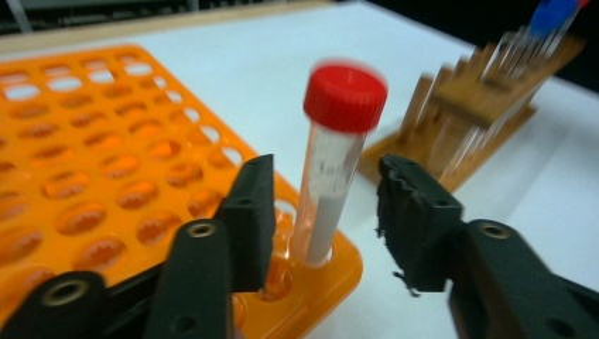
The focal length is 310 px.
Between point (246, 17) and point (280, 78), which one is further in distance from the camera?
point (246, 17)

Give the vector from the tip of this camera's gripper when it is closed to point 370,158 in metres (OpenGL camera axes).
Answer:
(0.044, 0.015, -0.120)

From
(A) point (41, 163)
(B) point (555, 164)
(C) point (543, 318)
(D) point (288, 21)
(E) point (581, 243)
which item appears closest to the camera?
(C) point (543, 318)

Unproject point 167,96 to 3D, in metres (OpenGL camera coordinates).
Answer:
(-0.084, 0.047, -0.196)

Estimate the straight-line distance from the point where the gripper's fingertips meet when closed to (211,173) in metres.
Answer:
0.068

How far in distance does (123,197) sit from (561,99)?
0.512 metres

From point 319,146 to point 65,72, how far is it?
206mm

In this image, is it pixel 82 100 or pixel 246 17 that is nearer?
pixel 82 100

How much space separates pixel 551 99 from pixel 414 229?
45.2 centimetres

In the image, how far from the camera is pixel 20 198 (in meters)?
0.126

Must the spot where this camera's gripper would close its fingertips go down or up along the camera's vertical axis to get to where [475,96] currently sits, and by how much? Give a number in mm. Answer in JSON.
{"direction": "up", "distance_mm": 47}

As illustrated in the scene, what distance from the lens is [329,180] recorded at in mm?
91

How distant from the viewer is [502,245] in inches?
2.44

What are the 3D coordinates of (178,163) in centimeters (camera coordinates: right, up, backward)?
(-6.0, 0.3, -15.4)

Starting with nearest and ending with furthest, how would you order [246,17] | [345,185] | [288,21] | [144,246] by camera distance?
[345,185] → [144,246] → [288,21] → [246,17]

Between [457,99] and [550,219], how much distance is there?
5.78 inches

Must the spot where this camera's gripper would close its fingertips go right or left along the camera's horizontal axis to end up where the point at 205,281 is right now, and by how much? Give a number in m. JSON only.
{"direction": "left", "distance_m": 0.028}

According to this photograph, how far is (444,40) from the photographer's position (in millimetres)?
511

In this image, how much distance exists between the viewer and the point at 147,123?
17.3 centimetres

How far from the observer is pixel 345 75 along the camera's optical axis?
78 millimetres

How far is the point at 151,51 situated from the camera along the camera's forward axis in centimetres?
33.4

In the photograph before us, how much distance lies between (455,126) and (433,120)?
0.101 meters

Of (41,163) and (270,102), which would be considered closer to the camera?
(41,163)

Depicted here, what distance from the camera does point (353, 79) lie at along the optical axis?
77mm

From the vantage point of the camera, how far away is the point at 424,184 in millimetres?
81

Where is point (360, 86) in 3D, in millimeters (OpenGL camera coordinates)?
(15, 20, -75)

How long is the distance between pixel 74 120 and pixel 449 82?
21.4 centimetres
